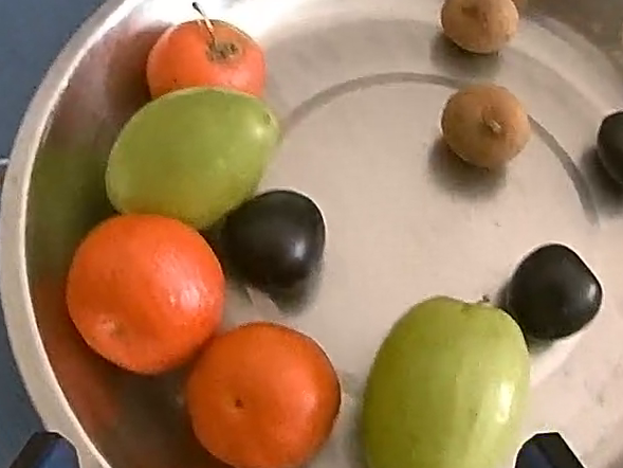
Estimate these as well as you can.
Imagine wiping the image blank with a sideways stroke beginning at the left border. Does the small brown kiwi-like fruit at (486,125) vanish ahead of the centre point? No.
In which direction, left or right, would the small brown kiwi-like fruit at (486,125) travel across the frame if it were brought toward the middle? Left.
